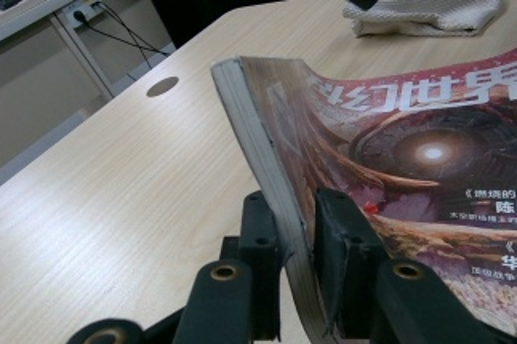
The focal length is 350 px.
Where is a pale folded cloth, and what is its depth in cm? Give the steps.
Position in the image: (426, 18)
Edge pixels: (348, 18), (498, 18)
Size in the image = 498 − 348 = 150 px
True size ≈ 14.0 cm
Depth = focal length × true size ÷ size in the image = 350 × 14.0 ÷ 150 = 32.7 cm
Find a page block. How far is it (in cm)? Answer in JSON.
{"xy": [280, 183], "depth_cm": 9.2}
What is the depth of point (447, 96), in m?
0.249
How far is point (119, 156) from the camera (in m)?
0.376
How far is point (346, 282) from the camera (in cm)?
7.7
